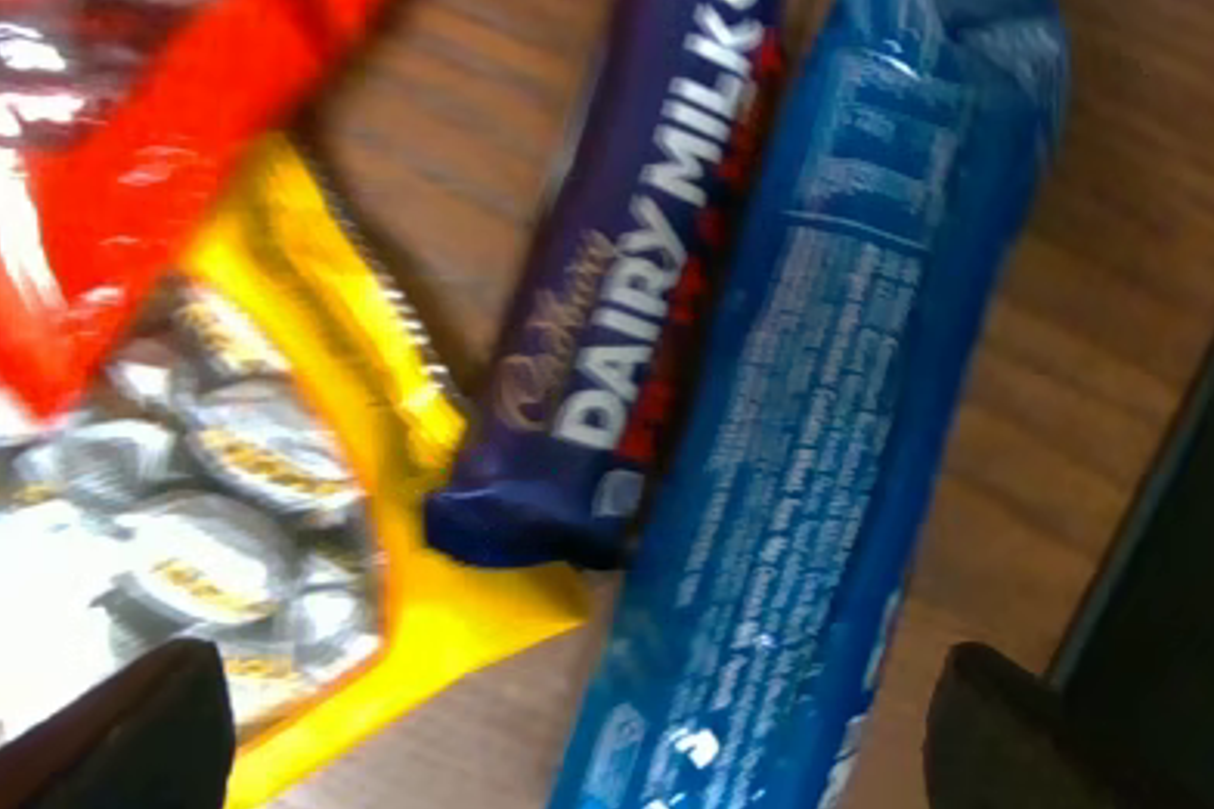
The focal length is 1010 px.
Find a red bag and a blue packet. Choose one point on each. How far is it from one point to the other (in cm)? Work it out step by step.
Red bag: at (23, 227), depth: about 14.0 cm
Blue packet: at (710, 751), depth: about 14.3 cm
Gap across the image: about 12.2 cm
Depth gap = 14.3 - 14.0 = 0.3 cm
Distance = sqrt(gap across the image^2 + depth gap^2) = sqrt(12.2^2 + 0.3^2) = 12.2 cm
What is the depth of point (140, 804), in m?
0.079
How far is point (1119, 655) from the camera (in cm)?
17.5
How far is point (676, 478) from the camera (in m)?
0.153
